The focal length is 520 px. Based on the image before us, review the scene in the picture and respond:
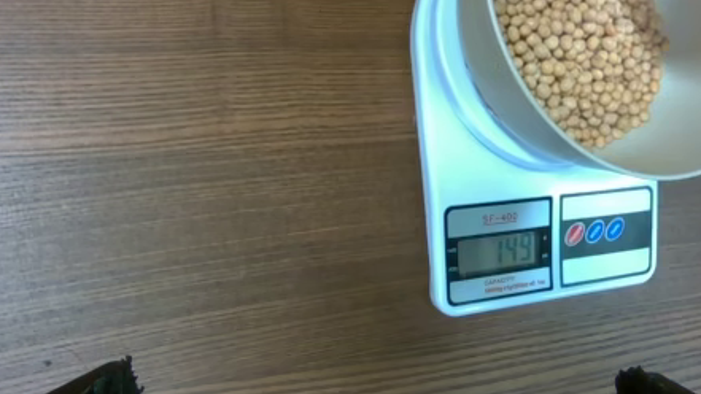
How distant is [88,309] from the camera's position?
25.3 centimetres

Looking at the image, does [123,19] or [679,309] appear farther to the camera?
[679,309]

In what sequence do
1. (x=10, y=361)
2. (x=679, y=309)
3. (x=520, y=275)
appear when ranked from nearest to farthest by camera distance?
(x=10, y=361), (x=520, y=275), (x=679, y=309)

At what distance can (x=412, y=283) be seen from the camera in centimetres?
28.8

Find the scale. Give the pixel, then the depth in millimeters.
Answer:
(534, 267), 287 millimeters

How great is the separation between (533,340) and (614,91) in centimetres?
15.2

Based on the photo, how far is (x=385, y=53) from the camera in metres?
0.29

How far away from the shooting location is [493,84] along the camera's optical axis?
21.6 centimetres

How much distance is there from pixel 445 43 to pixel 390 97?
4.8cm

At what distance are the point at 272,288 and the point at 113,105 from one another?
0.389 ft

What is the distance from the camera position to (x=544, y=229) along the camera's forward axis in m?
0.29

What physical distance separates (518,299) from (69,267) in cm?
23.2

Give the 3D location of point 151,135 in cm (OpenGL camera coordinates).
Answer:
(-9.7, 3.0, -26.2)

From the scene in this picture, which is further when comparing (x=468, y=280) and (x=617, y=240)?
(x=617, y=240)

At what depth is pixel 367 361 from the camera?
281 millimetres

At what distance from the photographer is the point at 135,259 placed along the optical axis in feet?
0.85

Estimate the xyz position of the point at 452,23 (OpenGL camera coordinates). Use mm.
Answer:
(51, 86, -254)

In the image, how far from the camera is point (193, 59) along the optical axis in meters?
0.27
